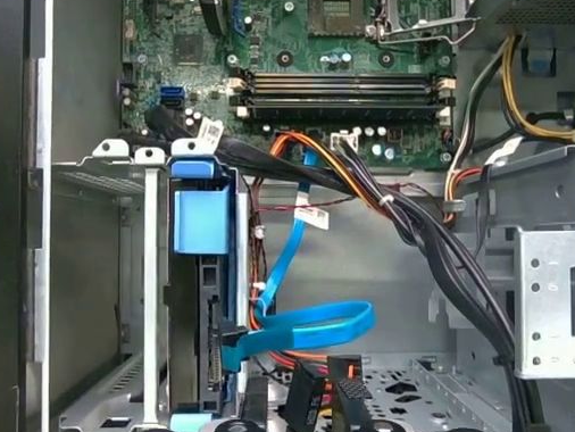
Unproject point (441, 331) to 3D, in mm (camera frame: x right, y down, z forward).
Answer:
(118, 89, 347)

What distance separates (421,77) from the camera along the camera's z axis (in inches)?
13.03

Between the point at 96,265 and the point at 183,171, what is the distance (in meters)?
0.139

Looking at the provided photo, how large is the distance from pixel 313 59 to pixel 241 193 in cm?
17.3

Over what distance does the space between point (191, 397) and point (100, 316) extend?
127 millimetres

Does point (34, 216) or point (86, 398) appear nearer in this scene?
point (34, 216)

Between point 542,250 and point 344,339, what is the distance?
9.0 cm

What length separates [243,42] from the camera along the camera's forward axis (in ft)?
1.098

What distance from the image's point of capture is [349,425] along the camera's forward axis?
11.9 centimetres

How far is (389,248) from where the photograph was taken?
0.350m

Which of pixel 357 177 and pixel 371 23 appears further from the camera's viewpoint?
pixel 371 23

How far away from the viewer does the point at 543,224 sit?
226 millimetres

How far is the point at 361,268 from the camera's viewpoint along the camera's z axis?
1.142 ft

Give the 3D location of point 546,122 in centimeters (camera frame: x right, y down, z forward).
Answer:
(19.7, -7.1, 34.9)

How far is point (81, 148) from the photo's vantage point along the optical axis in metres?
0.249

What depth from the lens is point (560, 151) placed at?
20.5 centimetres

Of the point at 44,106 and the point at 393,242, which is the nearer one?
the point at 44,106

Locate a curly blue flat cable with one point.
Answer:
(303, 327)
